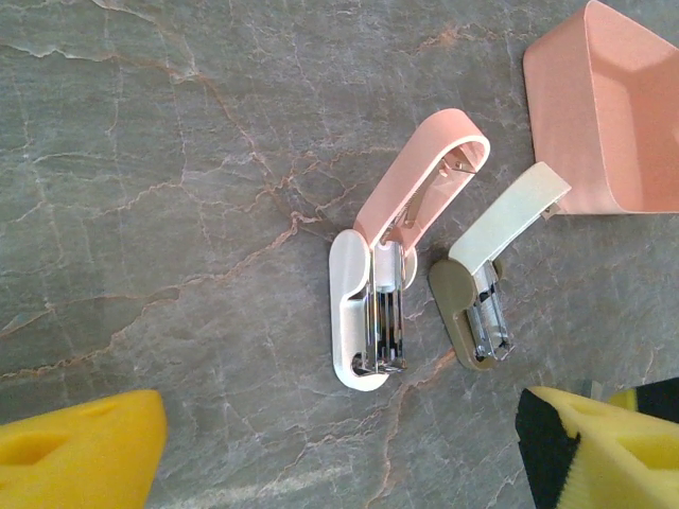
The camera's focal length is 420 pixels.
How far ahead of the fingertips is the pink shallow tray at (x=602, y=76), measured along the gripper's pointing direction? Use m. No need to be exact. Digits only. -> 0.30
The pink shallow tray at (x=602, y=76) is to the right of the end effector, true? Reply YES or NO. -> YES
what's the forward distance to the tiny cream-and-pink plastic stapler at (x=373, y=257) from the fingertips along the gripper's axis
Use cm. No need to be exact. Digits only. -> 8
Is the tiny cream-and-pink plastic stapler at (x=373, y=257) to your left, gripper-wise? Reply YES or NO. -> NO
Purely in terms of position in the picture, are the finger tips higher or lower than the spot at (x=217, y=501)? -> higher
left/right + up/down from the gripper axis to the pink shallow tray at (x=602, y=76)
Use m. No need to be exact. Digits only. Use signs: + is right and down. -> 0.21, -0.06
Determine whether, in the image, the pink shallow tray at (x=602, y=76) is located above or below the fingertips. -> above
